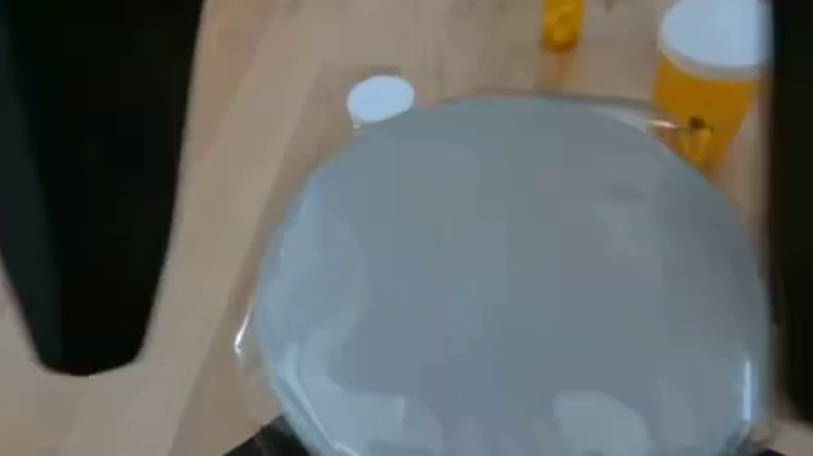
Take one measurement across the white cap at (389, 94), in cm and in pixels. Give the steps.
Physical size ≈ 2.6 cm
Edges: (349, 108), (412, 87)
Size in pixels = sqrt((412 - 349)^2 + (108 - 87)^2) = 66 px
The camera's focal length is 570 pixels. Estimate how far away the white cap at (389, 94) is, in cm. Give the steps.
Distance = focal length * physical size / size in pixels = 570 * 2.6 / 66 = 22.5 cm
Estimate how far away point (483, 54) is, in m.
0.318
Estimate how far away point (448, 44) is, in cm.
32.6
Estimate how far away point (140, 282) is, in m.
0.062
